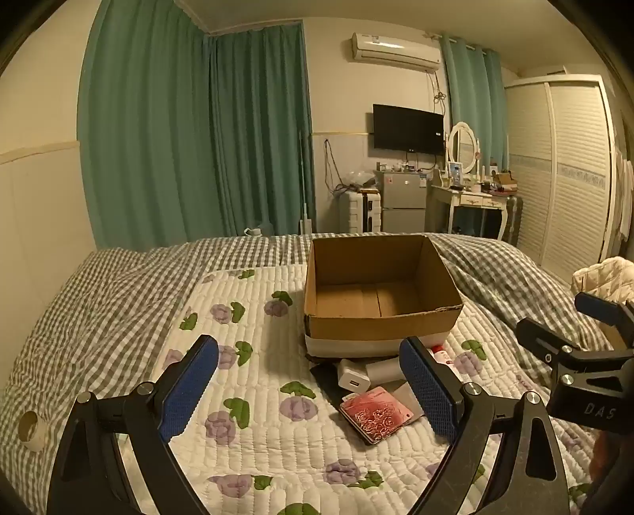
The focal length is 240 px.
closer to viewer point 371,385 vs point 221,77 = point 371,385
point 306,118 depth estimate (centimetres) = 192.0
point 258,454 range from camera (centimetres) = 21.2
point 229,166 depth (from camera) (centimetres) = 211.5
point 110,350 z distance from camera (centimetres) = 27.0
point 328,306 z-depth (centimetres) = 45.4
